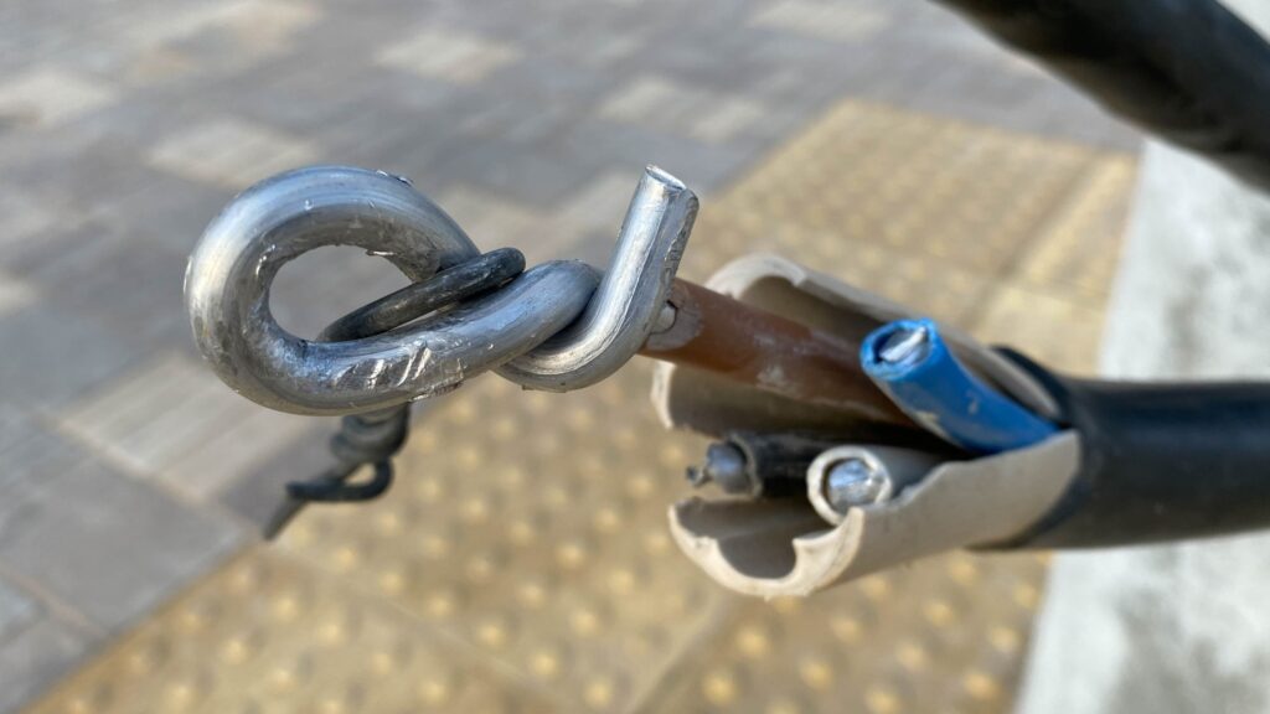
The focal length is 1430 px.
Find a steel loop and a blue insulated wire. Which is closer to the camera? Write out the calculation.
Steel loop: pixel (418, 254), depth ≈ 24.1 cm
Blue insulated wire: pixel (944, 391), depth ≈ 27.5 cm
Comparison: 24.1 < 27.5
Closer to the camera: steel loop
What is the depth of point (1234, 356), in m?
0.370
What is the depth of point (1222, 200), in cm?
36.0
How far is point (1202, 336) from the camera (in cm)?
37.6
